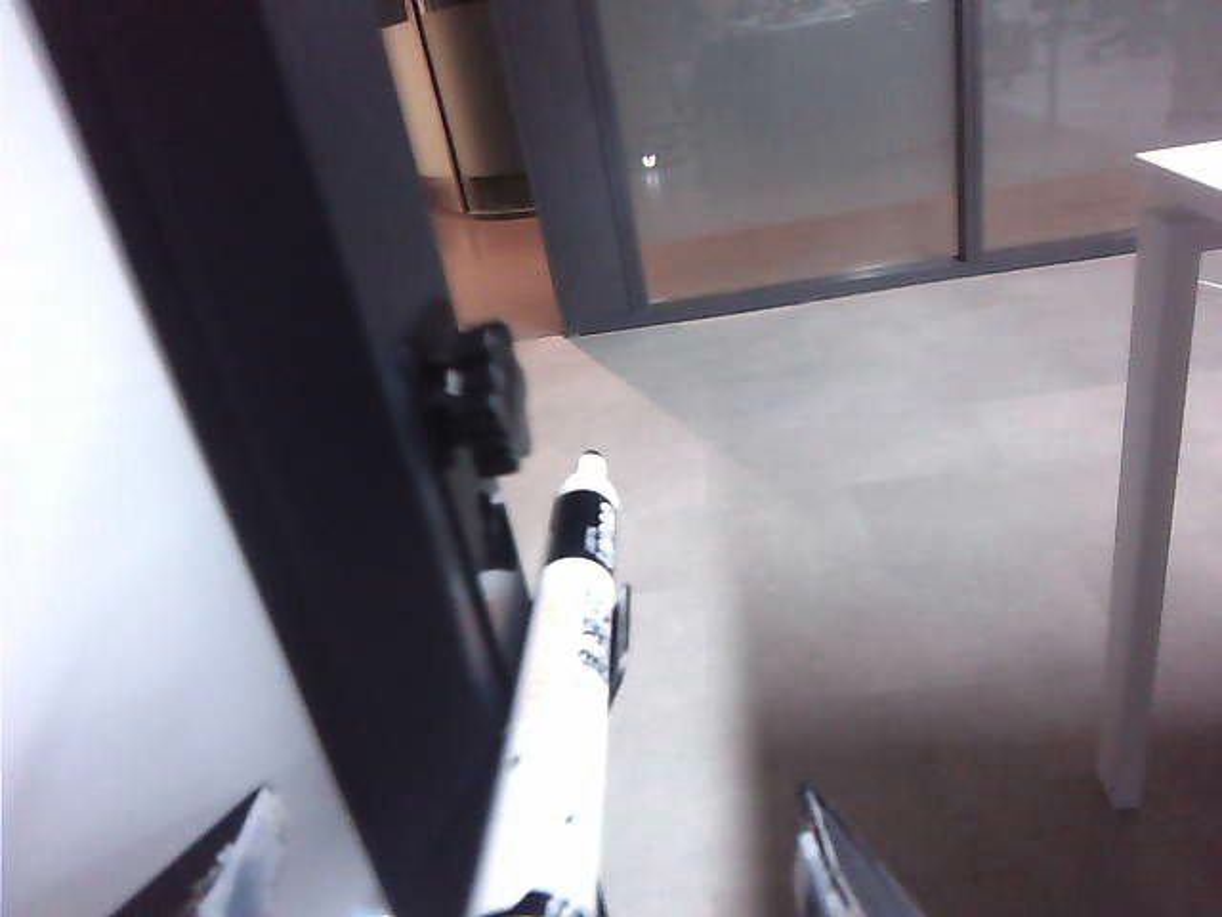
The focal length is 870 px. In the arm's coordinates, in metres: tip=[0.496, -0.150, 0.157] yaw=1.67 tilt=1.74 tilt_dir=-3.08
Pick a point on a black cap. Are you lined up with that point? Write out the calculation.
Black cap: pixel (585, 528)
Spot straight below the gripper: (567, 893)
Error right in the picture: about 0.000 m
Error up in the picture: about 0.076 m
Picture right, in the arm's axes = (cos(yaw), sin(yaw)) = (cos(1.67), sin(1.67)) = (-0.099, 0.995)
Picture up, in the arm's axes = (-sin(yaw), cos(yaw)) = (-0.995, -0.099)
Move = error right * picture right + error up * picture up = 0.000 * (-0.099, 0.995) + 0.076 * (-0.995, -0.099) = (-0.076, -0.008) m
New position = tip + move = (0.496, -0.150) + (-0.076, -0.008) = (0.420, -0.158) m
Distance to move = sqrt((-0.076)^2 + (-0.008)^2) = 0.076 m
Lined up (within 0.02 m)? 0.076 >= 0.02, so no
